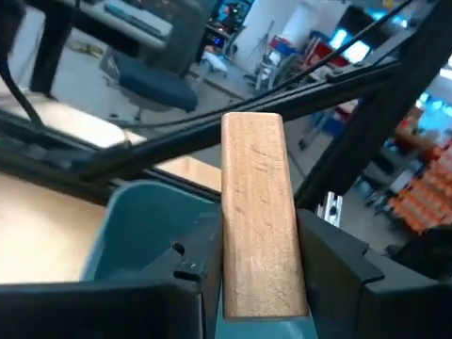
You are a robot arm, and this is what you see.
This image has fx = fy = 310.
Measured at the fingertips, my distance to the teal tray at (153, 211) is 12.7 centimetres.
